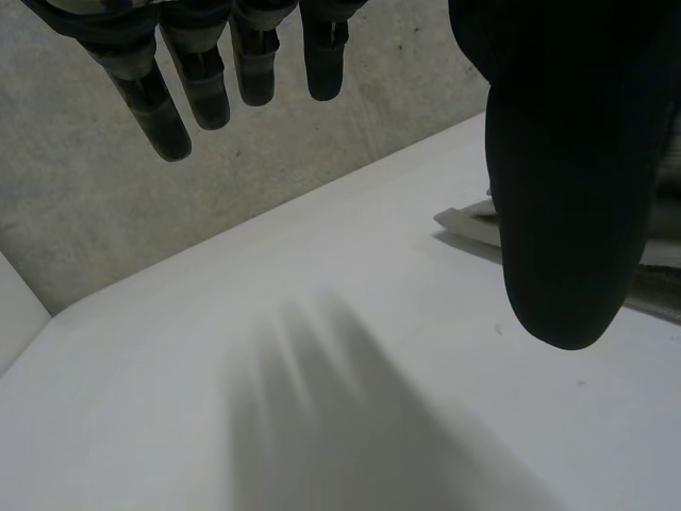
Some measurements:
**Question:** Work out which of pixel (374, 44) and pixel (96, 85) is closer to the camera.
**Answer:** Pixel (96, 85).

**Question:** Distance of pixel (284, 36) from the lens?
**Answer:** 61.5 centimetres.

**Question:** So which is further, pixel (89, 419) or pixel (228, 186)?
**Answer:** Pixel (228, 186).

**Question:** Depth estimate for pixel (153, 191), please.
**Answer:** 62.2 centimetres.

**Question:** Is the gap between the camera and pixel (96, 280) smaller than 30 centimetres?
**Answer:** No.

**Question:** What is the true 3D distance from pixel (284, 36) to pixel (89, 419)?
**Answer:** 55.5 centimetres.

